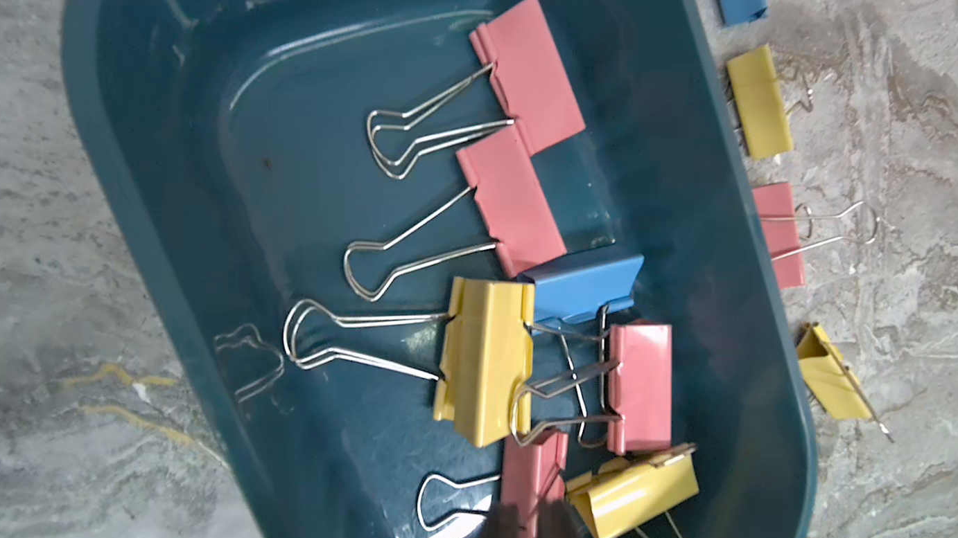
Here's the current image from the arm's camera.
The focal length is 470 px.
Q1. left or right of the jaws: the yellow clip
Format: JSON
A1. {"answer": "right"}

Q2. Should the hand be moved left or right to match up with the pastel binder clips? Format: JSON
A2. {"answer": "left"}

Q3. Looking at this photo, what's the depth of the yellow clip, in inches? A rough figure will do. Format: JSON
A3. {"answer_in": 7}

